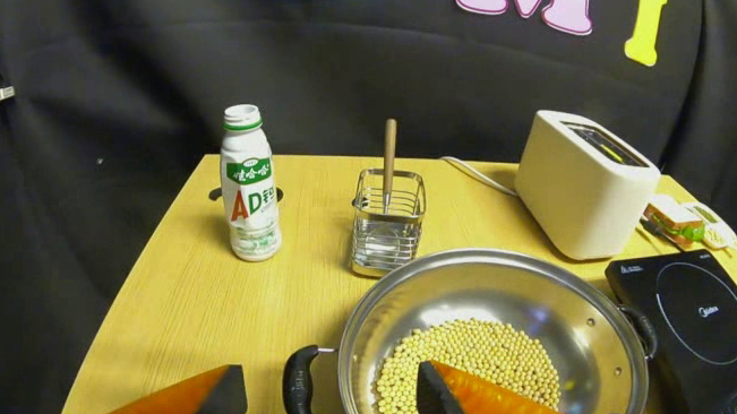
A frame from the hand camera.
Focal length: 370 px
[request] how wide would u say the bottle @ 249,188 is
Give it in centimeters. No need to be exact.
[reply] 6
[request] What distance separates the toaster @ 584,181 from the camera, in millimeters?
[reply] 394
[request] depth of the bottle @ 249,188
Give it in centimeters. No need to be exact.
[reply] 36
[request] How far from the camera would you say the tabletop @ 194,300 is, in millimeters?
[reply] 358
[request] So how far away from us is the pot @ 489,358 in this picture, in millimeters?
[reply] 293
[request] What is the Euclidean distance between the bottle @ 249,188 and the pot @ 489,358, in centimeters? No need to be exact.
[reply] 30
